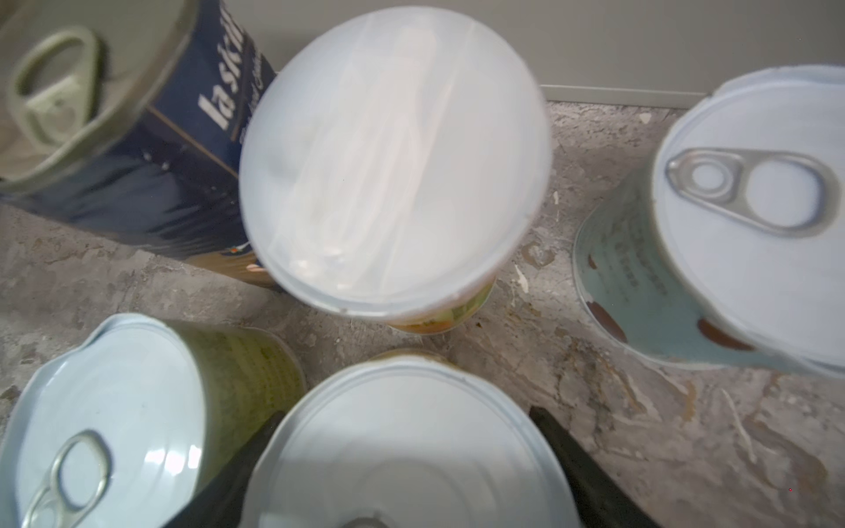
(1) what's the side-to-side gap from the fingers to the teal can at (641, 283)
Round it.
Solution: 7 centimeters right.
(2) Work out where to send the fingers, relative to themselves, to reach the white-lidded can at (393, 159). Round it.
Solution: 0 centimeters left; 8 centimeters up; 1 centimeter forward.
(3) vertical gripper-frame offset to the teal can at (641, 283)? Round it.
Solution: 4 centimeters up.
